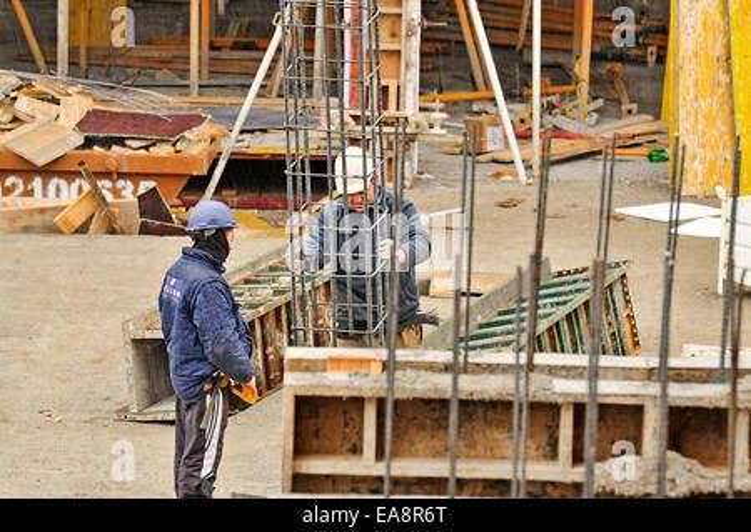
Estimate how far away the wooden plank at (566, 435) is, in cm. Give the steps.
Edge pixels: (566, 403), (564, 467)
Physical size ~ 26.8 cm
Size in pixels = sqrt((566 - 564)**2 + (467 - 403)**2) = 64 px
Focal length ~ 2490 px
Depth = focal length * physical size / size in pixels = 2490 * 26.8 / 64 = 1042.7 cm
